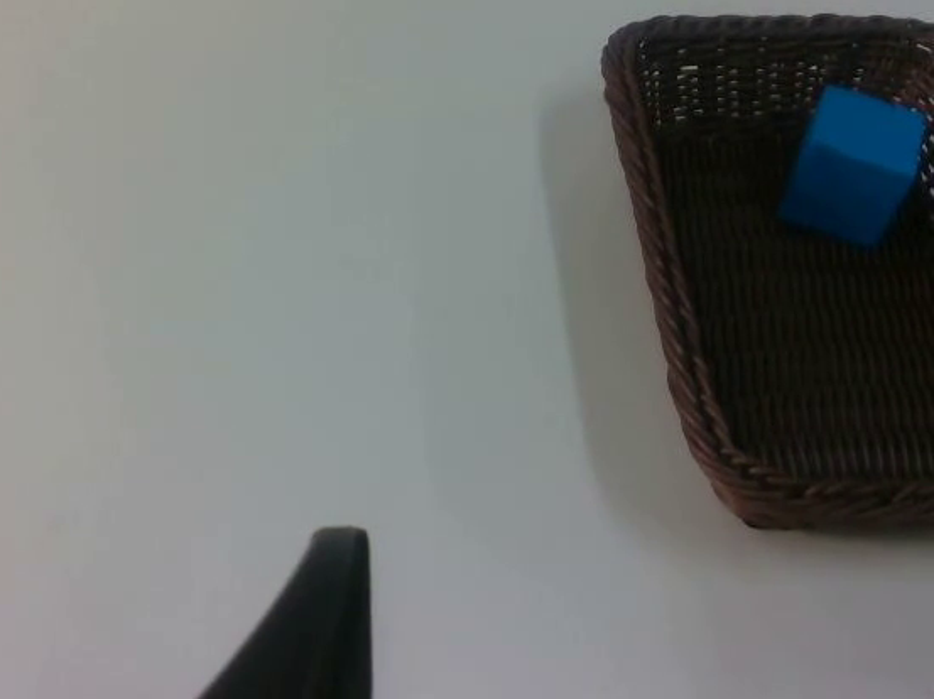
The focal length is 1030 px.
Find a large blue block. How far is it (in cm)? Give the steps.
Pixel: (853, 167)
Opposite edges: (833, 236), (878, 99)
Apparent span = sqrt((878 - 833)^2 + (236 - 99)^2) = 144 px
Physical span: about 7.0 cm
Depth = focal length * physical span / apparent span = 1030 * 7.0 / 144 = 50.1 cm
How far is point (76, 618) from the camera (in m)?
0.411
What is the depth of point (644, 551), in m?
0.429
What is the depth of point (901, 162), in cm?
48.4
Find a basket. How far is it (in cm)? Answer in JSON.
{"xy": [647, 228], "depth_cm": 45.5}
